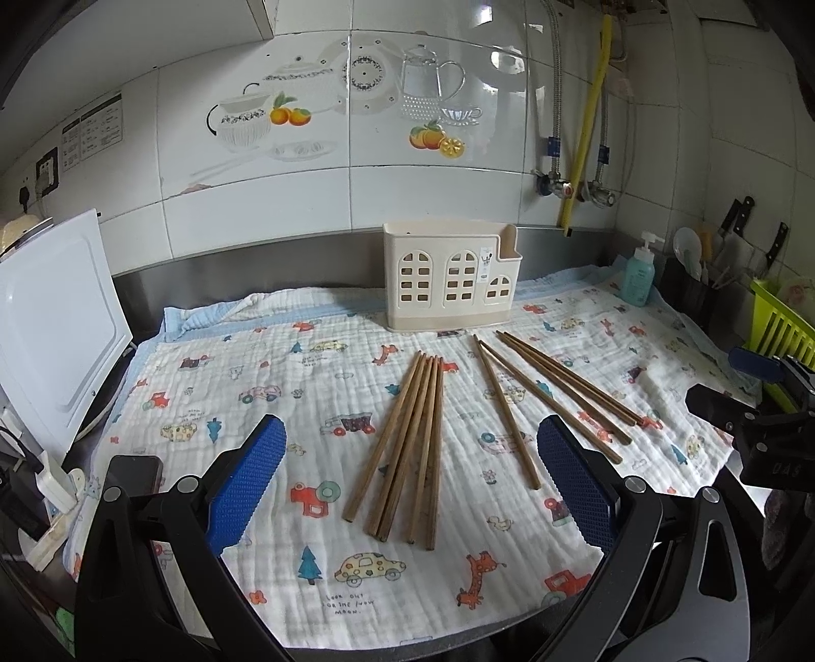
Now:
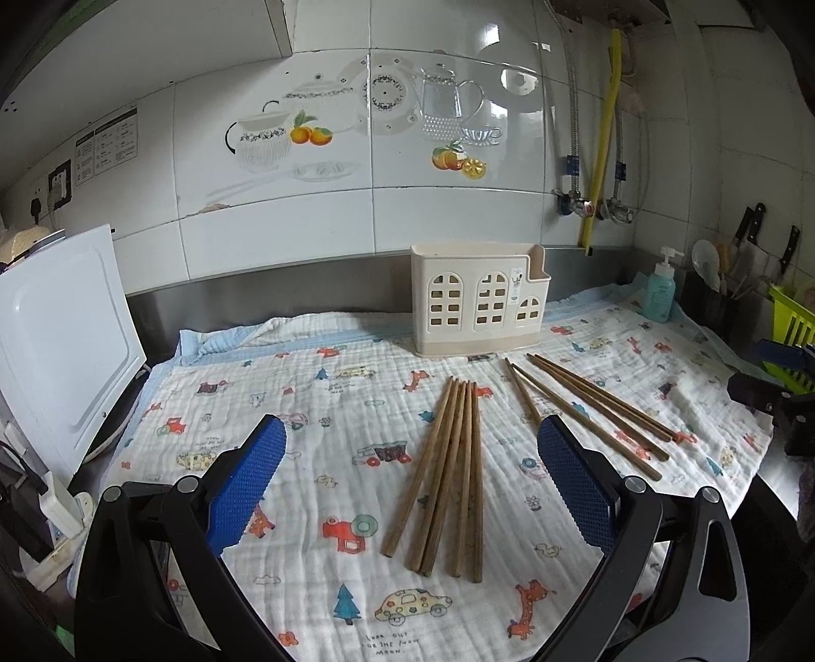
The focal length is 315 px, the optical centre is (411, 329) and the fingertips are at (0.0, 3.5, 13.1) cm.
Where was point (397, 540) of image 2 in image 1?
[357, 505]
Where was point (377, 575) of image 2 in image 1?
[338, 538]
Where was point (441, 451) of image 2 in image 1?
[403, 423]
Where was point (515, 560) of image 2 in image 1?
[467, 531]
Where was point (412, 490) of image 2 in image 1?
[373, 460]
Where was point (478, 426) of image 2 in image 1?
[441, 400]
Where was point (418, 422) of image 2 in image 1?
[384, 395]
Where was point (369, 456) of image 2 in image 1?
[336, 426]
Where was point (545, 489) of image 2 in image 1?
[501, 463]
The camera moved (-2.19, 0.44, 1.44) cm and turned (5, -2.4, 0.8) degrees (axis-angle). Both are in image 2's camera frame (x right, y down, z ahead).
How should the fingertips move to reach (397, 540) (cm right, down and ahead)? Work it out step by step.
Same point in image 1: (357, 505)
Lens distortion: too large to triangulate
Depth ≈ 19.9 cm
Right of the camera ≈ -1.1 cm
Down from the camera ≈ 15.9 cm
From the fingertips = (right, down, depth) − fingertips = (-1.1, 15.9, 19.9) − (0.0, 3.5, 13.1) = (-1.1, 12.4, 6.8) cm
Between the fingers? no
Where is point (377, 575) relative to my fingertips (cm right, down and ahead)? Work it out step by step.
Same point in image 1: (338, 538)
Lens distortion: too large to triangulate
Depth ≈ 17.1 cm
Right of the camera ≈ -2.4 cm
Down from the camera ≈ 17.4 cm
From the fingertips = (right, down, depth) − fingertips = (-2.4, 17.4, 17.1) − (0.0, 3.5, 13.1) = (-2.4, 13.9, 4.0) cm
Between the fingers? no
